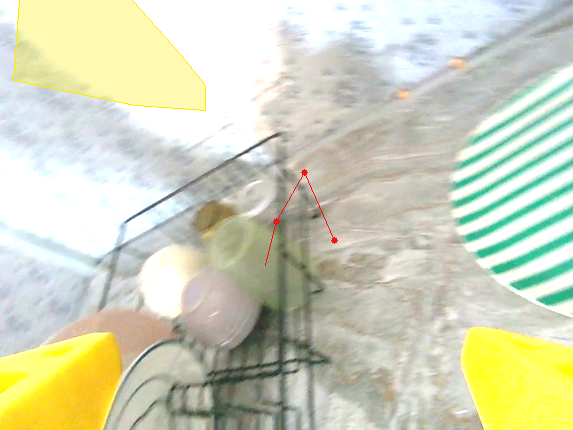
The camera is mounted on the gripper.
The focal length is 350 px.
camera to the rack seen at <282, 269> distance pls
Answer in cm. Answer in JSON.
{"answer_cm": 34.5}

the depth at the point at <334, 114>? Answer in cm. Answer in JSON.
{"answer_cm": 54.6}

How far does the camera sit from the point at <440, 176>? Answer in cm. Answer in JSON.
{"answer_cm": 39.6}

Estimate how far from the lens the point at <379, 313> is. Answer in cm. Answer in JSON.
{"answer_cm": 36.6}

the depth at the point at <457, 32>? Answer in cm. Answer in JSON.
{"answer_cm": 44.3}

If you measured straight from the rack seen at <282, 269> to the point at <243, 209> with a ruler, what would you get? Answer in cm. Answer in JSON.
{"answer_cm": 11.2}

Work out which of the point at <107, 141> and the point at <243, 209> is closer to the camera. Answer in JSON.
{"answer": "point at <243, 209>"}

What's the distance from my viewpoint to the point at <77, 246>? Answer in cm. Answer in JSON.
{"answer_cm": 86.8}

